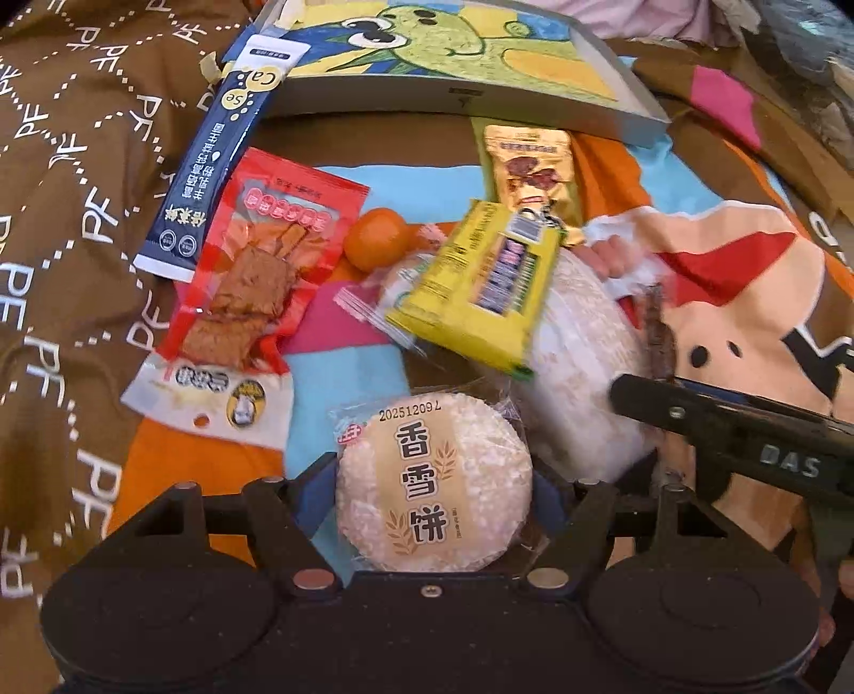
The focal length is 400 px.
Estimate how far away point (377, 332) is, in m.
0.201
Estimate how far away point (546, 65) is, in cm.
30.4
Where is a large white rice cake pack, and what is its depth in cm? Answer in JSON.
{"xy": [582, 363], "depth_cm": 17.1}
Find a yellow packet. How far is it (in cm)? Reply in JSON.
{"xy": [481, 289], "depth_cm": 15.9}
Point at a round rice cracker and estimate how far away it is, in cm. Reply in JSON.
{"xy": [434, 483], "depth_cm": 12.1}
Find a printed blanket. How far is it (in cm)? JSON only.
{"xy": [748, 299], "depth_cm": 21.5}
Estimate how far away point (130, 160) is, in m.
0.167
